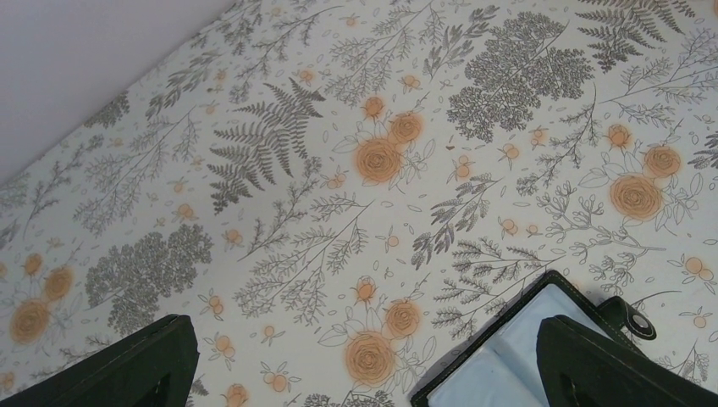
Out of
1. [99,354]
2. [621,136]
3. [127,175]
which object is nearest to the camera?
[99,354]

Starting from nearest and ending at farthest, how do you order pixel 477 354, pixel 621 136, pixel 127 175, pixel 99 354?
1. pixel 99 354
2. pixel 477 354
3. pixel 621 136
4. pixel 127 175

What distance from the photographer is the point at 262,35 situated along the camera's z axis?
40.2 cm

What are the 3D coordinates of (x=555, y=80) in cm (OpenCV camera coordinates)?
(18.3, -11.5, 34.2)

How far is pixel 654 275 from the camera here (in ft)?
0.939

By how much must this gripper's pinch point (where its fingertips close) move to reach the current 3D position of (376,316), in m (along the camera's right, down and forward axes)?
(0.011, 0.061, 0.210)

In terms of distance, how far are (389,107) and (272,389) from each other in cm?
27.3

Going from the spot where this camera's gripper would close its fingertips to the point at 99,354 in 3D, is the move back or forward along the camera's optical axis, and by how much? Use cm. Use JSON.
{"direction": "back", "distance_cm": 2.6}

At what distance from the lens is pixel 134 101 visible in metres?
0.401

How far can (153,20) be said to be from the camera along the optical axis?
0.378m

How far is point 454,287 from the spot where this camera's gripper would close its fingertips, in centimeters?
22.5

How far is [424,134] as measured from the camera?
1.131 ft

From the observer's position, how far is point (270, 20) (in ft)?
1.333

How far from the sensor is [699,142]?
0.309m

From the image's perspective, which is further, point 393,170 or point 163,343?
point 393,170

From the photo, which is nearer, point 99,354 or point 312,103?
point 99,354

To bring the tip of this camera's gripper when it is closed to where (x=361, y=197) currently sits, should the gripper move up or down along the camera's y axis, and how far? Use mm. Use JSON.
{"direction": "up", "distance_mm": 38}

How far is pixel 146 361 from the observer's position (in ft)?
0.246

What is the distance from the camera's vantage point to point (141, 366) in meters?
0.073

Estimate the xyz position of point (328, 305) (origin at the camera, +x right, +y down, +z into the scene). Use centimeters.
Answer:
(-2.8, 8.8, 31.3)

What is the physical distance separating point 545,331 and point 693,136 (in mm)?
338

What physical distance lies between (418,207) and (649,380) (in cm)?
26.8

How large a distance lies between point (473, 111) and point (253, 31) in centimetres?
25.6

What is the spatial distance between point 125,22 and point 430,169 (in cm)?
33.5

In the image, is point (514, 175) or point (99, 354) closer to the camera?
point (99, 354)

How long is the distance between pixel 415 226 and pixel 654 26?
0.298 m

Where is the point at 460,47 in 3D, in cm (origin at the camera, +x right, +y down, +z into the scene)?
(10.0, -15.4, 36.5)
